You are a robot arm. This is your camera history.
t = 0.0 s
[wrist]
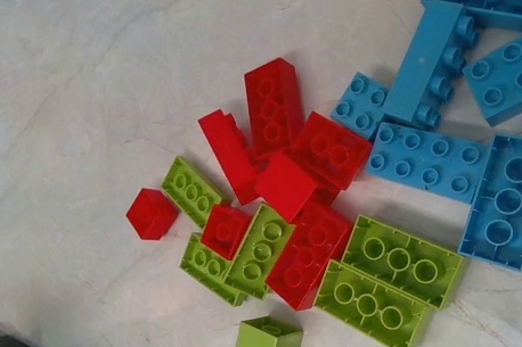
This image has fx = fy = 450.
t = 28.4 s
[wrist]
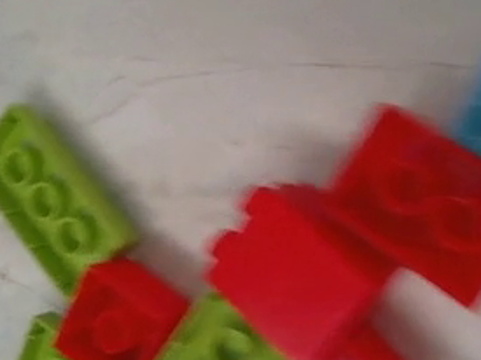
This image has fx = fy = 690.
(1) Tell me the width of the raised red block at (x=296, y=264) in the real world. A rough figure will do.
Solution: 0.04 meters
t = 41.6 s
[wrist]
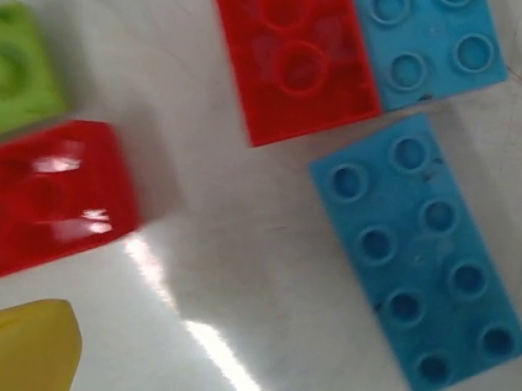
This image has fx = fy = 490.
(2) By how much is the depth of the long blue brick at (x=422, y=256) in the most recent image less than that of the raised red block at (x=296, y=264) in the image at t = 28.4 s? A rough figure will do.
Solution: 0.06 meters
